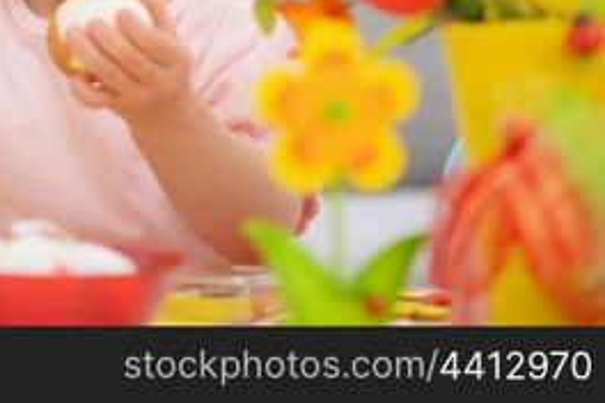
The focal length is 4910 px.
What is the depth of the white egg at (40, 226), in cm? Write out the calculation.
Opposite edges: (8, 228), (65, 230)
True size ≈ 2.7 cm
Size in the image = √((65 - 8)² + (230 - 228)²) = 57 px
Depth = focal length × true size / size in the image = 4910 × 2.7 / 57 = 232.6 cm
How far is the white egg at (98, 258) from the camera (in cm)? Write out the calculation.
Opposite edges: (61, 258), (131, 258)
True size ≈ 3.2 cm
Size in the image = 131 - 61 = 70 px
Depth = focal length × true size / size in the image = 4910 × 3.2 / 70 = 224.5 cm
